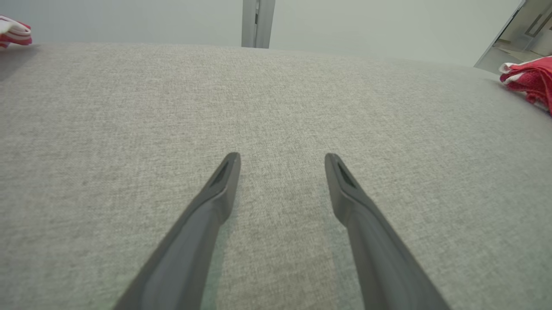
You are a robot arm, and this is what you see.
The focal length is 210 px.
Q1. Quick one: pixel (x=81, y=274) or pixel (x=247, y=29), which is farther out from the camera?
1) pixel (x=247, y=29)
2) pixel (x=81, y=274)
A1. 1

Q2. What depth would a depth sensor at the camera report for pixel (x=366, y=18)?
1) 59 centimetres
2) 104 centimetres
A2. 1

Q3. is pixel (x=289, y=199) nearer to camera compared to pixel (x=103, y=108)
1) No
2) Yes
A3. 2

Q4. Guess how far pixel (x=280, y=104) is from the lens.
1) 53 centimetres
2) 9 centimetres
3) 17 centimetres
4) 30 centimetres
A4. 3

Q5. How far from the camera would you say pixel (x=318, y=157) is?
1) 13 centimetres
2) 22 centimetres
3) 8 centimetres
A5. 1

Q6. What's the distance between pixel (x=81, y=274) and pixel (x=280, y=104)?
1) 27 centimetres
2) 14 centimetres
3) 4 centimetres
4) 8 centimetres
A6. 2

Q7. How far are pixel (x=366, y=18) and pixel (x=247, y=29) from each other?
1) 54 centimetres
2) 22 centimetres
3) 34 centimetres
A7. 3

